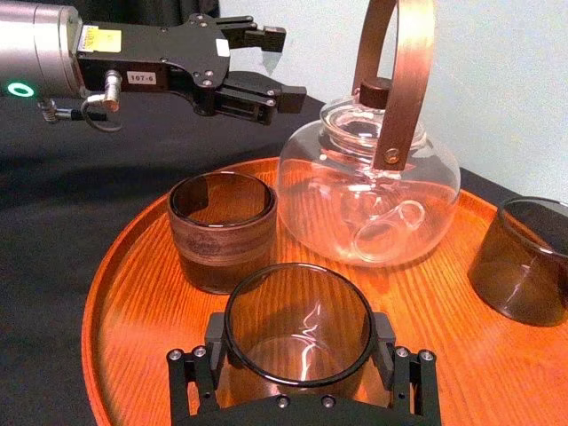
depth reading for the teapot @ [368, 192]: 9 inches
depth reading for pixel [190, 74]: 9 inches
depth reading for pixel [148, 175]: 14 inches
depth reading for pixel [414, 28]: 7 inches
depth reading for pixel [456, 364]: 8 inches
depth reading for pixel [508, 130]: 14 inches
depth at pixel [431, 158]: 9 inches
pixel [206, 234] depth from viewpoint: 8 inches
